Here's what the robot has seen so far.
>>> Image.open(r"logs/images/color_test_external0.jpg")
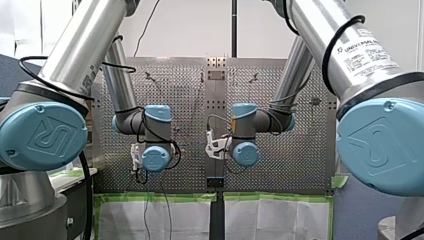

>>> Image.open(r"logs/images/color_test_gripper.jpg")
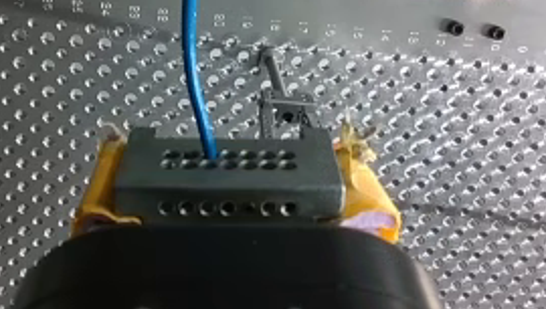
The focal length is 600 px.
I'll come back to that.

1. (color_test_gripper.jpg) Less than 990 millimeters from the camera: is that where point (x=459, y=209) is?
Yes.
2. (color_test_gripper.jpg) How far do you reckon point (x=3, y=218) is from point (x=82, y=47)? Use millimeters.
Roughly 159 millimeters in a straight line.
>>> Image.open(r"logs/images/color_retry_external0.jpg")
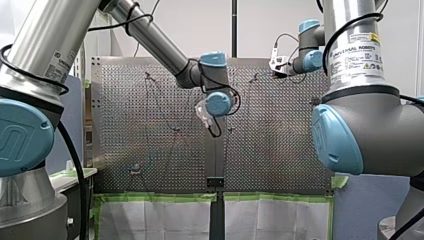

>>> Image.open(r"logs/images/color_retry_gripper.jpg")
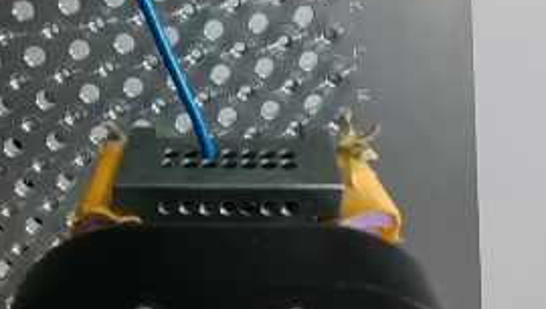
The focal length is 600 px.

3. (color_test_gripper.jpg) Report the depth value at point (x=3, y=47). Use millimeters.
416 millimeters from the camera.
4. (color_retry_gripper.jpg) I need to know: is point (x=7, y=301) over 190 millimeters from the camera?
Yes.
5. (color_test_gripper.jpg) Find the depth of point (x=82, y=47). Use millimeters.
It's 421 millimeters away.
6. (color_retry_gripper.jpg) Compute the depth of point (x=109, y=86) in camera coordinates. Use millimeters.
267 millimeters or so.
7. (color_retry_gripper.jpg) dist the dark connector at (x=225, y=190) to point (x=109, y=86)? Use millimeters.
167 millimeters or so.
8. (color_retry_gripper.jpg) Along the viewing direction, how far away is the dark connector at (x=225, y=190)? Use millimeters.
That's 118 millimeters.
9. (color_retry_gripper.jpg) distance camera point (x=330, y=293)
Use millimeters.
Roughly 77 millimeters.
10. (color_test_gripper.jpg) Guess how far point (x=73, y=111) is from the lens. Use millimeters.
It's 440 millimeters away.
